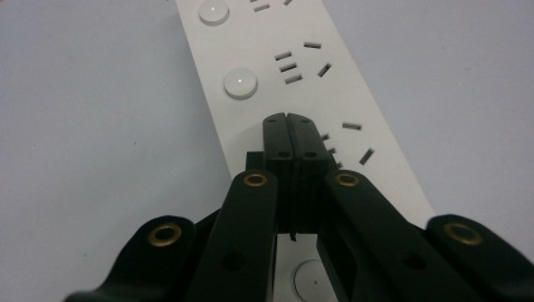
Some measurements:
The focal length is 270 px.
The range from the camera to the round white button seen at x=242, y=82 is 12 centimetres.
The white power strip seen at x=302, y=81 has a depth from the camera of 12 centimetres.
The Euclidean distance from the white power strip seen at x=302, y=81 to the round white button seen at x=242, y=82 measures 3 centimetres.
